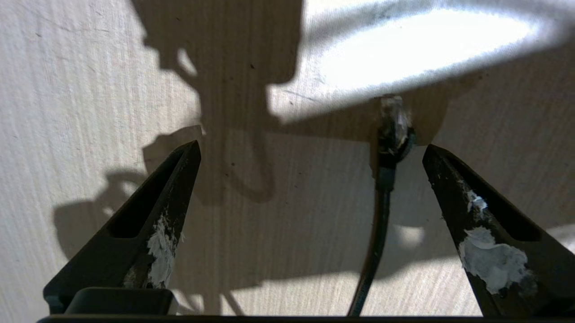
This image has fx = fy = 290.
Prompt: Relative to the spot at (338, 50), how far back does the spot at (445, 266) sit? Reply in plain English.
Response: That's about 1.3 inches.

